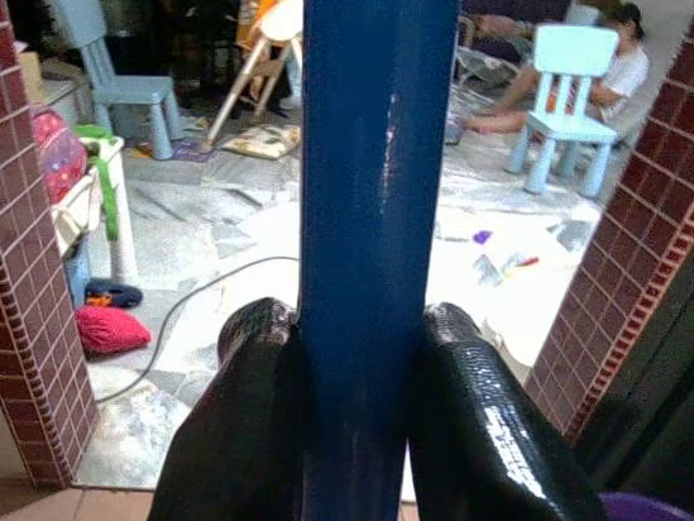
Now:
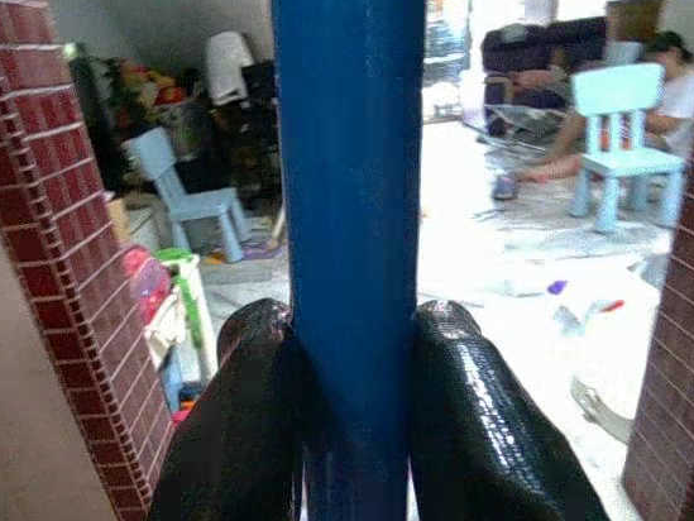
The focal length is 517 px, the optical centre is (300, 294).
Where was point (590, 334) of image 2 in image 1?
[506, 285]
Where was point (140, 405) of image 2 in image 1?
[39, 290]
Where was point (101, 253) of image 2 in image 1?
[4, 103]
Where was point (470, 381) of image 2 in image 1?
on the gripper
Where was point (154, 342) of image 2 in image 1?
[62, 224]
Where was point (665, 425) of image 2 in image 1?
[561, 373]
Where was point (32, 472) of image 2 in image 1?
out of view
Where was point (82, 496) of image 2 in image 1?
out of view
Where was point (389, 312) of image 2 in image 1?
on the gripper
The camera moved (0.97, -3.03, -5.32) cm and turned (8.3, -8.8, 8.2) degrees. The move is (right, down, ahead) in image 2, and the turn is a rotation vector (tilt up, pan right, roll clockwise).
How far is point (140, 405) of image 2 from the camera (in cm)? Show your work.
Match in image 1: (39, 290)
Lens distortion: small
Without the rotation = (39, 290) rotated by (-8.3, 8.8, -8.2) degrees = (136, 393)
Shift in y = 393 − 405 = -12 px
Pixels from centre = 393 − 294 = 99 px
Depth = (focal length × move down − pixels from centre × move ahead) ÷ shift = (517 × (-3.03) − 99 × (-5.32)) ÷ (-12) = (-1566.51 − (-526.68)) ÷ (-12) = -1039.83 ÷ (-12) = 86.7 cm
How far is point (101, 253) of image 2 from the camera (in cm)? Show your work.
Match in image 1: (4, 103)
Lens distortion: small
Without the rotation = (4, 103) rotated by (-8.3, 8.8, -8.2) degrees = (93, 228)
Shift in y = 228 − 253 = -25 px
Pixels from centre = 228 − 294 = -66 px
Depth = (focal length × move down − pixels from centre × move ahead) ÷ shift = (517 × (-3.03) − (-66) × (-5.32)) ÷ (-25) = (-1566.51 − 351.12) ÷ (-25) = -1917.63 ÷ (-25) = 76.7 cm
